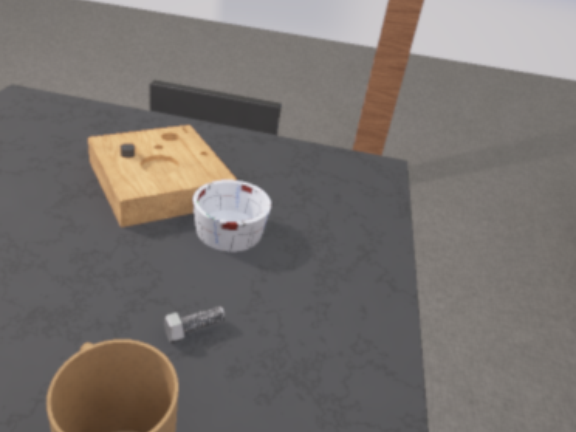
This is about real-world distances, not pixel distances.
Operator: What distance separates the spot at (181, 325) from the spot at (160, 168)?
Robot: 11.2 inches.
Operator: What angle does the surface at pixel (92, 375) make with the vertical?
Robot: 1 deg.
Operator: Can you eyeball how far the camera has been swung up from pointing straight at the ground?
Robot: 55 deg.
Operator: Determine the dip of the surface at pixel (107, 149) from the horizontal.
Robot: 0 deg.
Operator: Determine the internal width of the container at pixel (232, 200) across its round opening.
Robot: 3.5 inches.
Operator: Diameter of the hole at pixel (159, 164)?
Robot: 2.1 inches.
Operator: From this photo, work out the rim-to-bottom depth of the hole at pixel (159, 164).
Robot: 0.3 inches.
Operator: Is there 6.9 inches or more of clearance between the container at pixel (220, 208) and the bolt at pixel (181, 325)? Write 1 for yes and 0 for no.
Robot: 0
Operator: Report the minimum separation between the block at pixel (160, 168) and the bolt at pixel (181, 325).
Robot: 7.0 inches.
